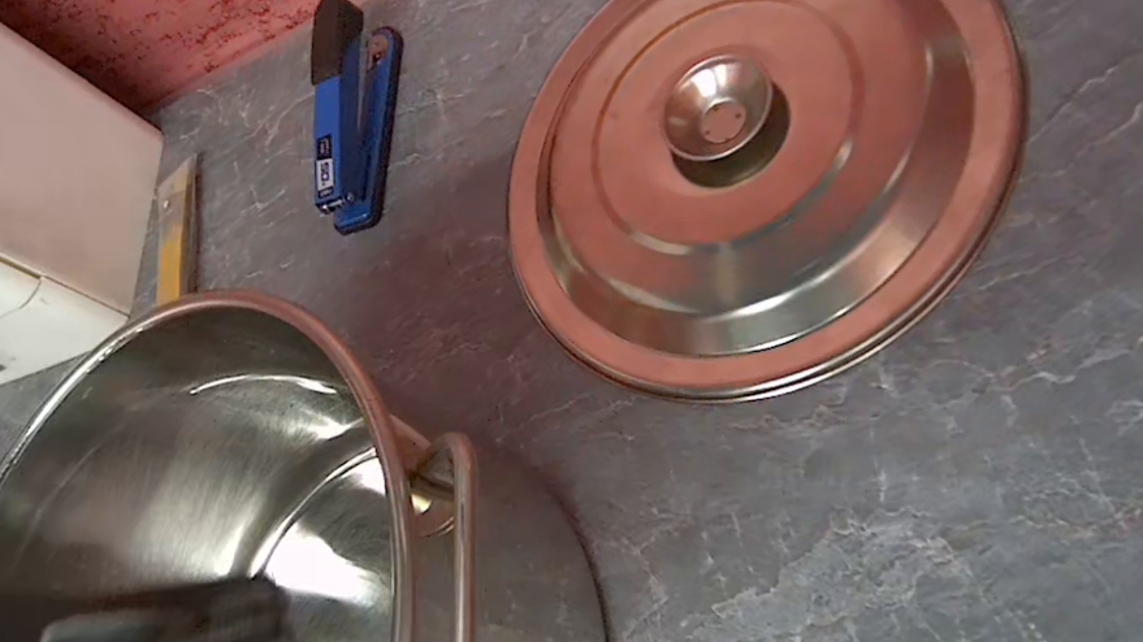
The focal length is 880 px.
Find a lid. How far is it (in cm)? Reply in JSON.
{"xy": [778, 118], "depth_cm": 42.4}
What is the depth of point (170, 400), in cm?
42.8
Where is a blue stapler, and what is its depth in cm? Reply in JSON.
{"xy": [353, 59], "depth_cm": 59.7}
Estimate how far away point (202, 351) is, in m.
0.40
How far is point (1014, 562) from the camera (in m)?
0.33
